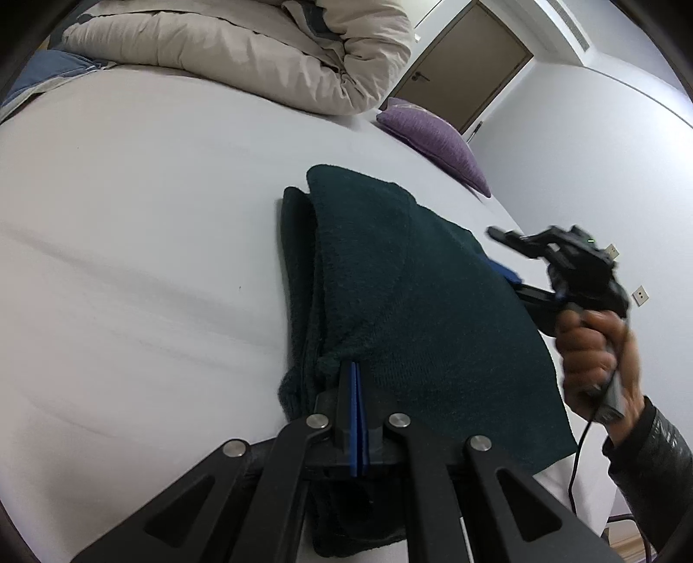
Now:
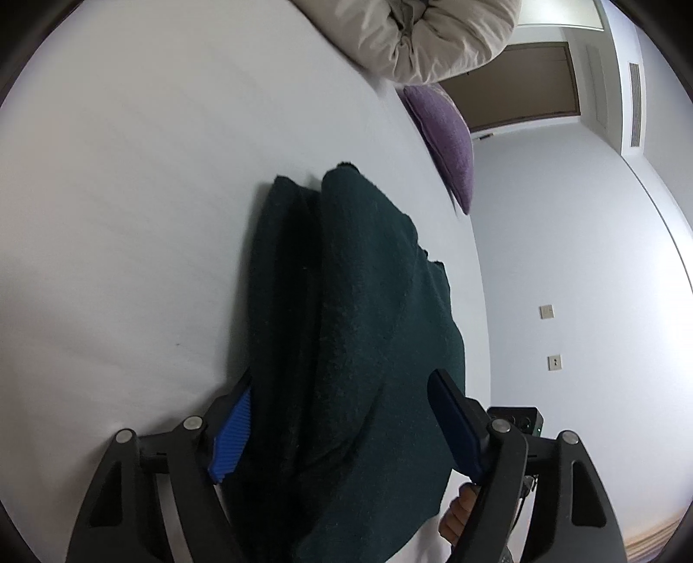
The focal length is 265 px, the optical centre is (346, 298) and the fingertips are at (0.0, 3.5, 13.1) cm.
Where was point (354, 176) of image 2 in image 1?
[324, 167]
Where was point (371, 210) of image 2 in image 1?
[343, 179]
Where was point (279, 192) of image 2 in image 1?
[287, 196]
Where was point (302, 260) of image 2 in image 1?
[312, 228]
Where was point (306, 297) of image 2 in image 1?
[318, 242]
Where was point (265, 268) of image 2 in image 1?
[290, 240]
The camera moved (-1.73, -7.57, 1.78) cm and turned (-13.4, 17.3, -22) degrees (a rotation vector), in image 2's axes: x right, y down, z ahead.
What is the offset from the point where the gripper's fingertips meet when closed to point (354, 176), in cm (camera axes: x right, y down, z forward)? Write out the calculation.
Match in image 1: (324, 167)
Lens distortion: too large to triangulate
Depth by eye ≈ 12.6 cm
Right of the camera ≈ 0.4 cm
Down from the camera ≈ -6.3 cm
Offset = (right, down, depth) − fingertips = (0.4, -6.3, 12.6) − (0.0, 3.5, 13.1) = (0.4, -9.8, -0.5) cm
Would the fingertips close on that exact spot? no
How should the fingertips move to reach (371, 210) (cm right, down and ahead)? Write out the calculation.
Match in image 1: (343, 179)
Lens distortion: small
Corrected for the turn = (343, 179) rotated by (13.4, -17.3, 22) degrees = (323, 84)
Shift in y = 84 − 210 = -126 px
Pixels from centre = 84 − 298 = -214 px
Depth = (focal length × move down − pixels from centre × move ahead) ÷ shift = (265 × (-7.57) − (-214) × 1.78) ÷ (-126) = (-2006.05 − (-380.92)) ÷ (-126) = -1625.13 ÷ (-126) = 12.9 cm
Right of the camera ≈ 1.3 cm
Down from the camera ≈ -4.5 cm
Offset = (right, down, depth) − fingertips = (1.3, -4.5, 12.9) − (0.0, 3.5, 13.1) = (1.3, -8.0, -0.2) cm
Would the fingertips close on that exact spot? no
